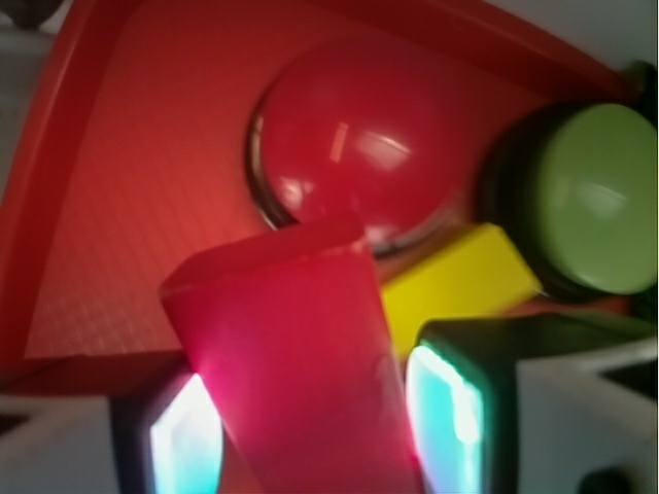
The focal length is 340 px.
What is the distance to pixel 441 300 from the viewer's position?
12.5cm
